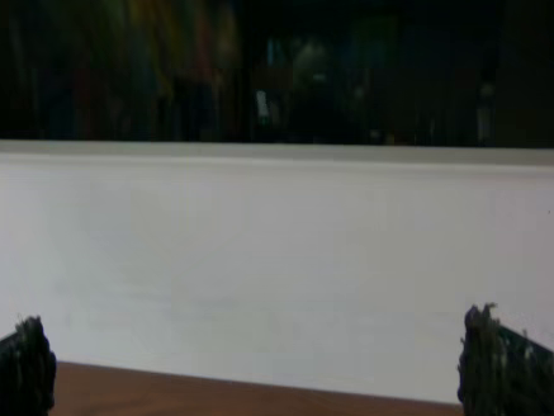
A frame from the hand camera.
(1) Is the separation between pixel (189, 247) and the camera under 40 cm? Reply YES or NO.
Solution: NO
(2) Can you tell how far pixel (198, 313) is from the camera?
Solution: 64.1 cm
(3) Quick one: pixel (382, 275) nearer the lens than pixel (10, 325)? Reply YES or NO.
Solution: YES
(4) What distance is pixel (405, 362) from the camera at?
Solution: 62.7 cm
